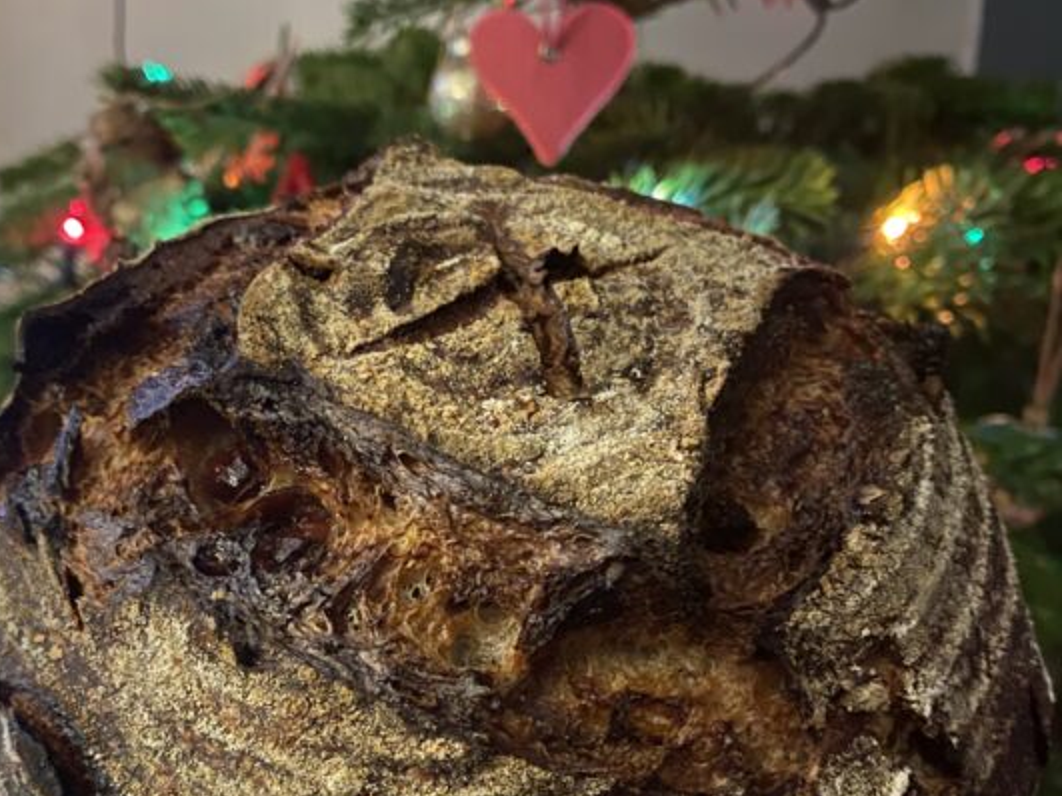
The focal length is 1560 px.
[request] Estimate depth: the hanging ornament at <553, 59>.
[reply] 0.520 metres
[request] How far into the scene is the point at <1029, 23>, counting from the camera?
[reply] 0.860 metres
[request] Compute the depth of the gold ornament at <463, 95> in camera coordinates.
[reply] 0.584 metres
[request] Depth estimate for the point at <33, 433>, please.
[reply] 0.411 metres
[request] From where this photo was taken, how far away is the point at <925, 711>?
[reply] 0.365 metres
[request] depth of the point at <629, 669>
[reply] 0.369 metres
